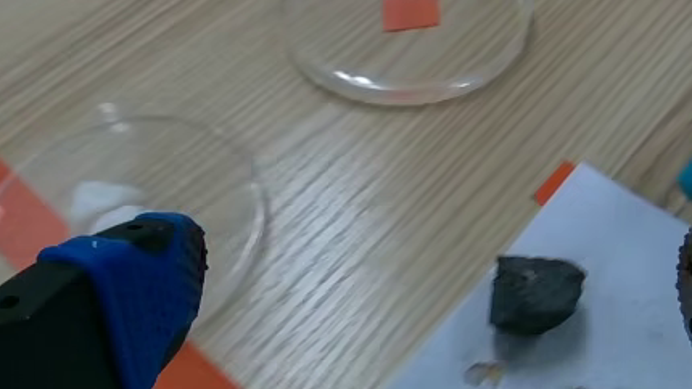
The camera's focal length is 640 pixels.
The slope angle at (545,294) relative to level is 12 degrees.
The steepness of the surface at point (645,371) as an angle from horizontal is 0 degrees.
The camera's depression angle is 53 degrees.
